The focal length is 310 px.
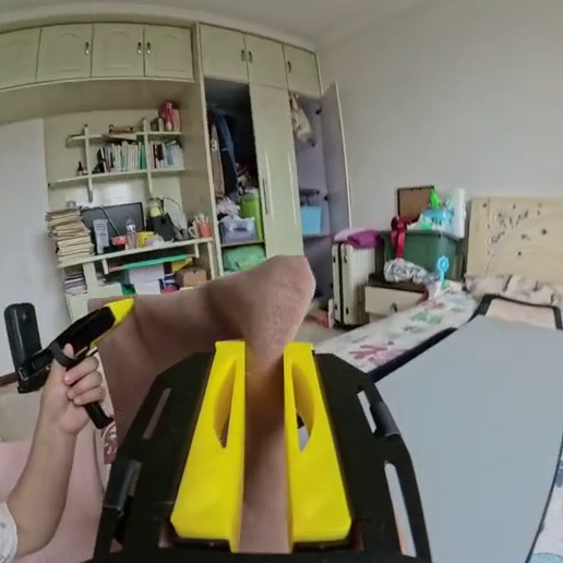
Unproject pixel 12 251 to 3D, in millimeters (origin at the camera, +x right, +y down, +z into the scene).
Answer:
(-2455, -422, 2226)

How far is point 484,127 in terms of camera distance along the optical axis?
2.009 m

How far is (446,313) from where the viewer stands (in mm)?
1445

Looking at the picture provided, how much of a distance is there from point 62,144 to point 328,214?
2823mm

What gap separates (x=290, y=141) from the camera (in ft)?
9.813

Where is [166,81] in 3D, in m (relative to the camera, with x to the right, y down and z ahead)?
(-0.972, -1.843, 2.413)

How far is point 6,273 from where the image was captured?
2.185 m

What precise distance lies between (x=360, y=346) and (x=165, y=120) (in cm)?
291.6

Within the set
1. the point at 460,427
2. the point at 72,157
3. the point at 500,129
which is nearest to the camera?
the point at 460,427

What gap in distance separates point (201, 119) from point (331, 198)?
1530 millimetres

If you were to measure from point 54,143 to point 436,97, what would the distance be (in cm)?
342.1

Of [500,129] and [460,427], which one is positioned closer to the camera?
[460,427]

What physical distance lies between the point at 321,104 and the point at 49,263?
3188 millimetres

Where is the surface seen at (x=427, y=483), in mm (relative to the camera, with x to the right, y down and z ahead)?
(245, 312, 395)

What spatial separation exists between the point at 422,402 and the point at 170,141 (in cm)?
315.4

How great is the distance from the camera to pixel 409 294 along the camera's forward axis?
2.008 meters

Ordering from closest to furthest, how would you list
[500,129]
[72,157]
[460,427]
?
[460,427]
[500,129]
[72,157]

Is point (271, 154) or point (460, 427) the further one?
point (271, 154)

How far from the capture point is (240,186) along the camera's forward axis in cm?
292.5

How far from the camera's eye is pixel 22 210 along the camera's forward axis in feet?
7.443

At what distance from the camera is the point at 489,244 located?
2.035m

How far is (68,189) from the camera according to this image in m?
2.498

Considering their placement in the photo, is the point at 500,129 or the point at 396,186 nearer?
the point at 500,129
